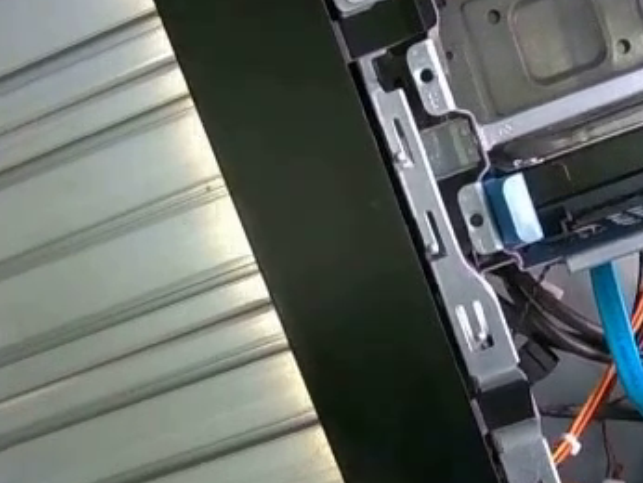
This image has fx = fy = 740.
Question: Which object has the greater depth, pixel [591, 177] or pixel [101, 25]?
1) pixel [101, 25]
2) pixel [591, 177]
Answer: 1

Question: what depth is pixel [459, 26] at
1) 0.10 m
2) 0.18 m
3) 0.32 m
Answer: 3

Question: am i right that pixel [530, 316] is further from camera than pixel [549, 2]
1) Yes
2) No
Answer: 2

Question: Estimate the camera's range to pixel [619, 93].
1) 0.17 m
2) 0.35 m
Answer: 1

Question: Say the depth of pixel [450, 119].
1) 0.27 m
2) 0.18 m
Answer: 2

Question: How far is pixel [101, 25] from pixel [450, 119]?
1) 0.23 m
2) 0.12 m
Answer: 1

